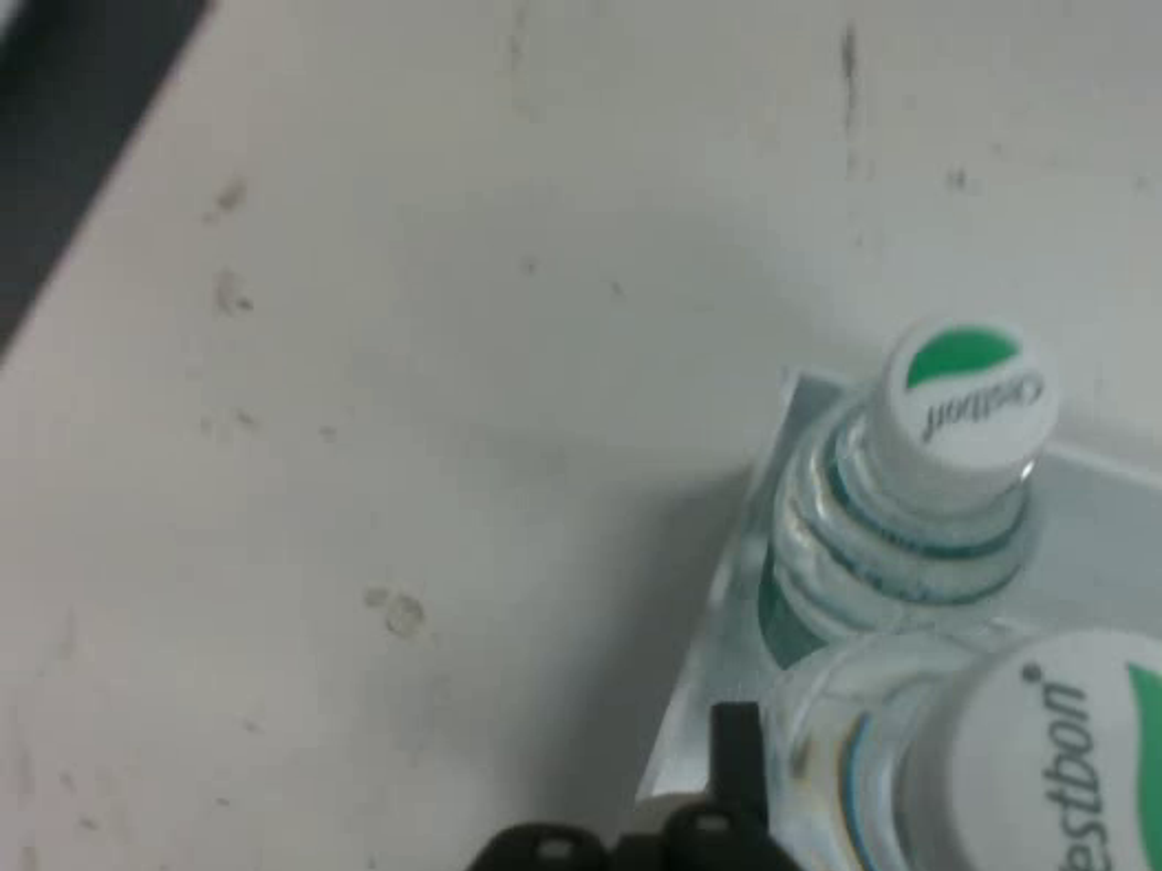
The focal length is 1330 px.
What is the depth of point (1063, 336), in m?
0.447
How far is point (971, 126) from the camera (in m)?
0.470
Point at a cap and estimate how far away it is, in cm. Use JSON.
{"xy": [962, 413], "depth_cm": 23.6}
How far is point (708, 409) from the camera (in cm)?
43.8
